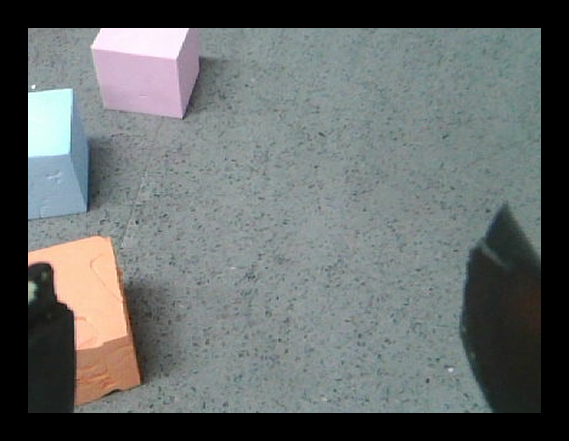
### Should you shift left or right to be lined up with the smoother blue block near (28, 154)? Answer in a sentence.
The smoother blue block near (28, 154) is positioned to the gripper's left.

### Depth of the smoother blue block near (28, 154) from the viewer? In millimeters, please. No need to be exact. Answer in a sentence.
The smoother blue block near (28, 154) sits 354 mm from the camera.

